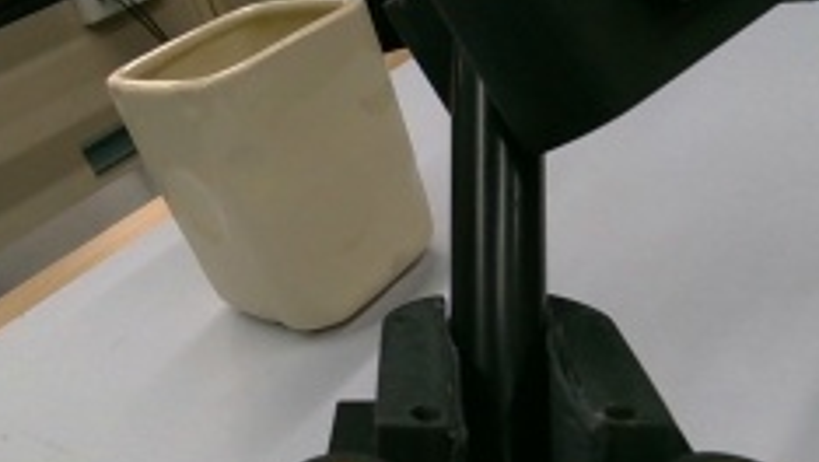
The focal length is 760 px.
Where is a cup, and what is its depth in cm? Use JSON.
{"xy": [257, 103], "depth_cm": 24.5}
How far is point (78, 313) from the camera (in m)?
0.385
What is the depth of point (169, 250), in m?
0.412
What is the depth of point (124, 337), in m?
0.350
